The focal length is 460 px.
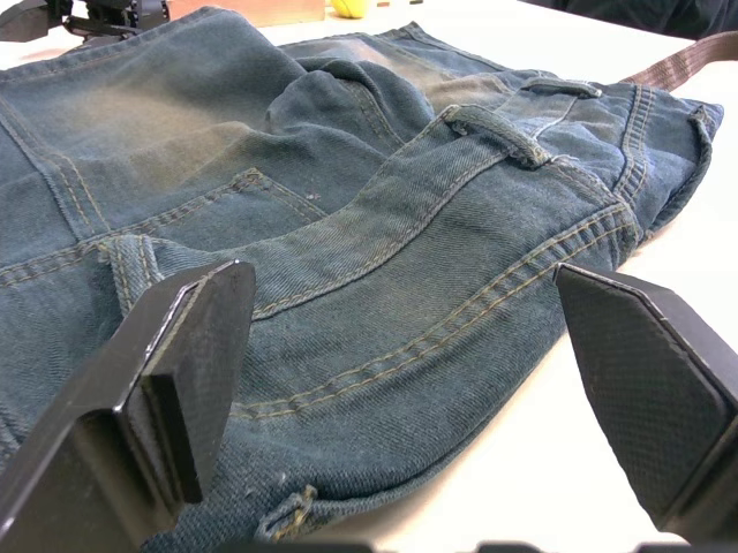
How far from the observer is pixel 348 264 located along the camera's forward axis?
0.19 meters

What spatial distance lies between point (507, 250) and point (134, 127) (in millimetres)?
243

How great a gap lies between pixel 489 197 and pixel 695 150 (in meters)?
0.18

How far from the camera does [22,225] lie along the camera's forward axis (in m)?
0.19

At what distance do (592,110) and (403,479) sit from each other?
285 millimetres

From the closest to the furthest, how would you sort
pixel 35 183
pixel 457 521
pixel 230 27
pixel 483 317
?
pixel 457 521 < pixel 483 317 < pixel 35 183 < pixel 230 27

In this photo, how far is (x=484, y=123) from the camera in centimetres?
22.5

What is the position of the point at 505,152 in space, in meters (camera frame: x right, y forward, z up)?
(0.067, 0.219, 0.059)

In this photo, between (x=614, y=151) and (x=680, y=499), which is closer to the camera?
(x=680, y=499)

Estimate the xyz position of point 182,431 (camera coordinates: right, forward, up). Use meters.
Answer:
(-0.026, 0.064, -0.022)

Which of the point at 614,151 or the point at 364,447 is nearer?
the point at 364,447

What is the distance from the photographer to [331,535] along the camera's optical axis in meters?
0.11

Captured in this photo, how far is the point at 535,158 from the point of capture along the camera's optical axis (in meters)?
0.21

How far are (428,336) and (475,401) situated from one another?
0.093 feet

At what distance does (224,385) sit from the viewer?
0.264ft

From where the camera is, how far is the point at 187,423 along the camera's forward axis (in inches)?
2.52

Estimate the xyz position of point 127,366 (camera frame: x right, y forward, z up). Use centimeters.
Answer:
(-3.2, 6.0, -1.2)

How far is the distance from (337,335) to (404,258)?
2.02 inches

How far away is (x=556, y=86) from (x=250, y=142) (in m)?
0.23

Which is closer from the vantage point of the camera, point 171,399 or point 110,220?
point 171,399

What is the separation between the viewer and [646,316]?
72 mm

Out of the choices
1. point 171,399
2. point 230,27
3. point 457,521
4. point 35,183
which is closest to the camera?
point 171,399

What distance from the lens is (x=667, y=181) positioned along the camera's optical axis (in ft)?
0.80
